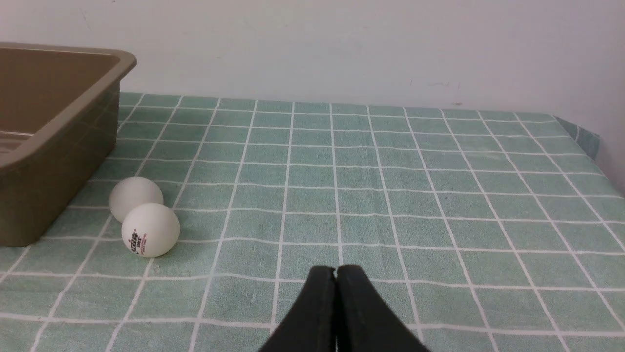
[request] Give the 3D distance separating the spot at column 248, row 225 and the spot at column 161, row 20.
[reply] ~307 millimeters.
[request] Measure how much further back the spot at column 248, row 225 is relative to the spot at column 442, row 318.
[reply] ~70 millimeters.
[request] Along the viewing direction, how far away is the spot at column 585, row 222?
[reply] ~399 millimeters.
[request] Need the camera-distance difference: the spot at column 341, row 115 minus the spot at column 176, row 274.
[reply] ~234 millimeters.
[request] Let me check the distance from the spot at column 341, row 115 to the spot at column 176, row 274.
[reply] ~311 millimeters.
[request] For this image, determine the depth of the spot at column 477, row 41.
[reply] ~547 millimeters.
